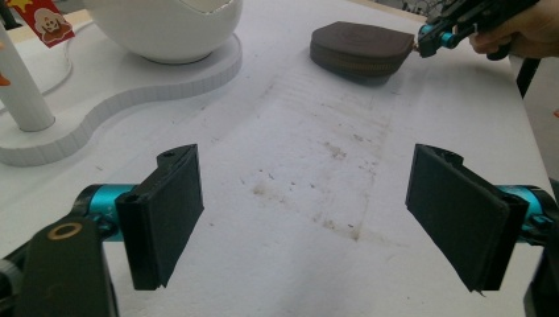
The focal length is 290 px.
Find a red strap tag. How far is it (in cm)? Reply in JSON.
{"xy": [57, 35], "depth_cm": 16.2}
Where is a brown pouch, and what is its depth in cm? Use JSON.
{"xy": [357, 49], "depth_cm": 32.2}
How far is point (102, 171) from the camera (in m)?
0.19
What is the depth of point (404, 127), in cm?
27.9
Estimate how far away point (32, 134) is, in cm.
18.6
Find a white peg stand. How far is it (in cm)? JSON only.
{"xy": [114, 82], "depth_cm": 24.0}
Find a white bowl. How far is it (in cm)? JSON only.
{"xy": [172, 31], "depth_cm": 22.7}
